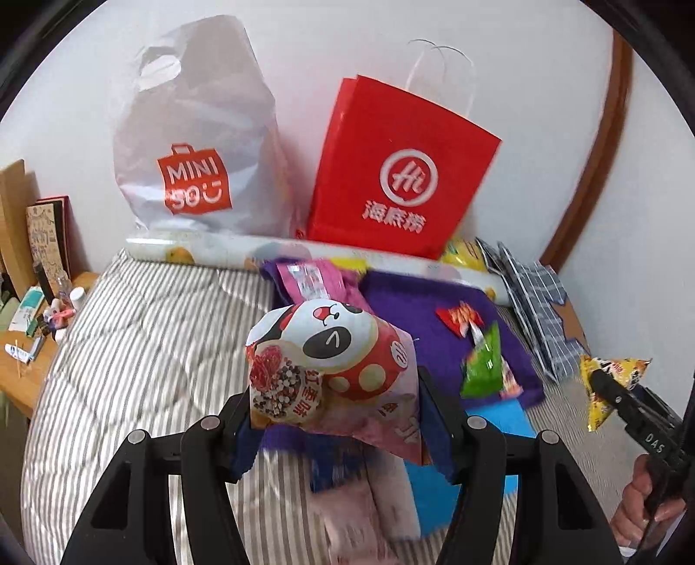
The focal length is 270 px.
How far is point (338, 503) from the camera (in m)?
0.150
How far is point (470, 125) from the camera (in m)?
0.274
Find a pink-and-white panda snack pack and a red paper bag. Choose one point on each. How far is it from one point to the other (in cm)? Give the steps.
Pink-and-white panda snack pack: pixel (334, 369), depth ≈ 8.1 cm
Red paper bag: pixel (404, 165), depth ≈ 32.2 cm
Offset across the image ≈ 22.2 cm
Depth offset = 32.2 - 8.1 = 24.1 cm
Total distance = √(offset across the image² + depth offset²) = √(22.2² + 24.1²) = 32.8 cm
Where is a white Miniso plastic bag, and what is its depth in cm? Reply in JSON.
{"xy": [199, 159], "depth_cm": 23.7}
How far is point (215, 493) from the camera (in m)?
0.045
